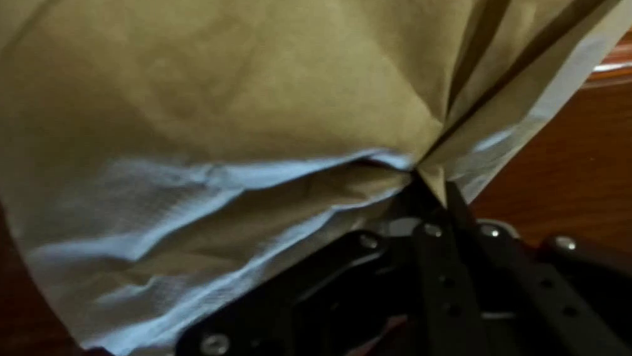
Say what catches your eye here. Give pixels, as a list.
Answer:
- paper (244, 74)

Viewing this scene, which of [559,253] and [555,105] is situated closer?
[559,253]

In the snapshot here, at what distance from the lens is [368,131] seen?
0.149 meters

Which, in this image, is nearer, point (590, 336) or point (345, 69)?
point (590, 336)

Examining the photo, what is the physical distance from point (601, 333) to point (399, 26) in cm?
10.6

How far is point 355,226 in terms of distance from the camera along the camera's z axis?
0.163 metres

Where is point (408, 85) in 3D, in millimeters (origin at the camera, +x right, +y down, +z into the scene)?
(31, -31, 152)

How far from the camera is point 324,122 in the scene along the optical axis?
0.485 ft

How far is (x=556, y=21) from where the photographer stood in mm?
148

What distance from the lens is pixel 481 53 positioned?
0.491 feet

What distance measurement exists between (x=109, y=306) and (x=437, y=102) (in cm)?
13.0

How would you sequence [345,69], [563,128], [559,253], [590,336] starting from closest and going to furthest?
1. [590,336]
2. [559,253]
3. [345,69]
4. [563,128]

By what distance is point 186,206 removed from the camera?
15.1cm

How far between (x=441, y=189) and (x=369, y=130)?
3.1 centimetres

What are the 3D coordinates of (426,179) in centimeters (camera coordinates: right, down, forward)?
(3.8, 0.1, 15.4)

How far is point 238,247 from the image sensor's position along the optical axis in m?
0.161

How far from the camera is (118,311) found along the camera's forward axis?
16.3 cm
